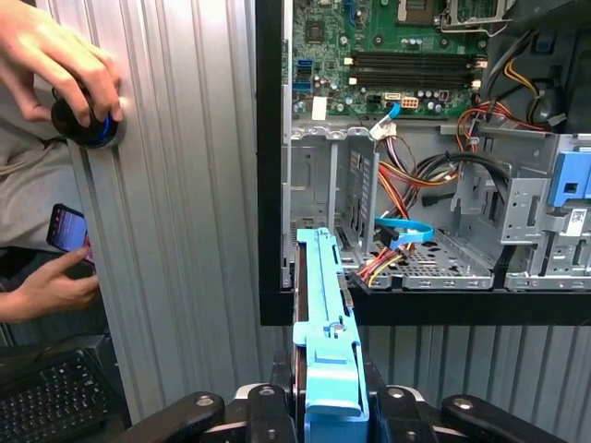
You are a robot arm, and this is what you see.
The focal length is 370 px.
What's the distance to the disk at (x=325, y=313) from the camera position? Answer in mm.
149 millimetres.

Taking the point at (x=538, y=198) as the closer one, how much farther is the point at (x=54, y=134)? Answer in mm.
390 millimetres.

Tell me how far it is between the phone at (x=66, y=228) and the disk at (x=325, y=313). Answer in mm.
635 millimetres.

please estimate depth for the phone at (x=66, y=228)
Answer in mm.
632 millimetres.

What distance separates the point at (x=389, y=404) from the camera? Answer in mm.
102 millimetres.

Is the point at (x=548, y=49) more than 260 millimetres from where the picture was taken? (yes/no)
Yes.

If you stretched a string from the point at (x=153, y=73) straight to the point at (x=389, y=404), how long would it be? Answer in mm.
447 millimetres.

